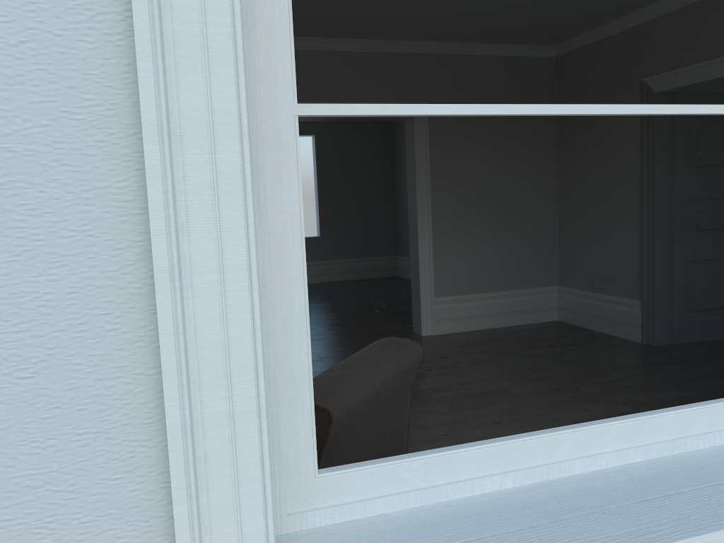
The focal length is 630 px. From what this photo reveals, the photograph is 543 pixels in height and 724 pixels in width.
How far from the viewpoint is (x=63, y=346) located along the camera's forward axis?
0.78m

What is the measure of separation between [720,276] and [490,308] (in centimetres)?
201

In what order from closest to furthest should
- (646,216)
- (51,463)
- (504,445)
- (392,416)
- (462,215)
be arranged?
(51,463) → (504,445) → (392,416) → (646,216) → (462,215)

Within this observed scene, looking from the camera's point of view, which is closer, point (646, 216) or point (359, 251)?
point (646, 216)

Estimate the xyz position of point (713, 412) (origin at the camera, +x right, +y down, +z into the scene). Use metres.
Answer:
(0.72, 0.30, 1.29)

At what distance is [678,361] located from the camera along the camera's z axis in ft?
15.5

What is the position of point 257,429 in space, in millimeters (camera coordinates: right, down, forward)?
(-142, 220, 853)

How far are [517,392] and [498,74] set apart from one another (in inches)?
130

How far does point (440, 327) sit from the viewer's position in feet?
19.9

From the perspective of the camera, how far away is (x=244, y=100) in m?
0.81

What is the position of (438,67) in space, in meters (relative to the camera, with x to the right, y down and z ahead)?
(0.71, -1.87, 5.86)

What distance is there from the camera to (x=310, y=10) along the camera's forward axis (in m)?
4.65

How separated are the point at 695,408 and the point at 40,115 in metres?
1.28

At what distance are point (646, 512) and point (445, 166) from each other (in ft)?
16.8

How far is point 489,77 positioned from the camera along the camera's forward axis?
6033 millimetres

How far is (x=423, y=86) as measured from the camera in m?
5.84

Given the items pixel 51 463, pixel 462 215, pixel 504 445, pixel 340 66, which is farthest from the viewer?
pixel 462 215

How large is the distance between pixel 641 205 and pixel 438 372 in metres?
2.23

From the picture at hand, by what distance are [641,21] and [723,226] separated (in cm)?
183

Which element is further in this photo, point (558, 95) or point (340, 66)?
point (558, 95)

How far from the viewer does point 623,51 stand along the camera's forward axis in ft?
17.5

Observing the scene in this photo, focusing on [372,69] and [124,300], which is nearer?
[124,300]

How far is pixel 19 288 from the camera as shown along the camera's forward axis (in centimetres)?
76
